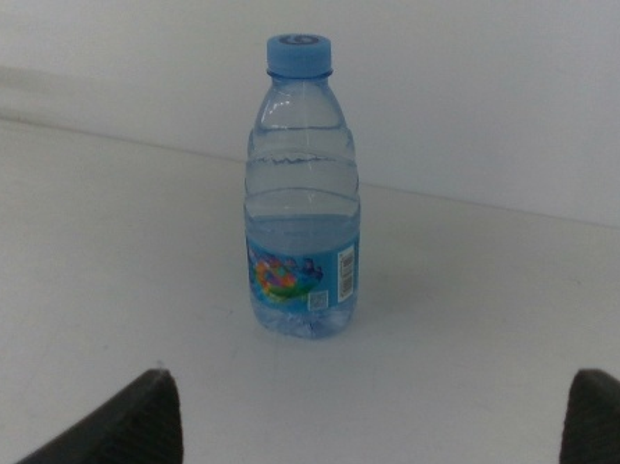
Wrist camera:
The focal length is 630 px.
Query: The bottle at pixel (300, 203): nearer than 8.6 centimeters to the end effector's fingertips? (yes/no)
Result: No
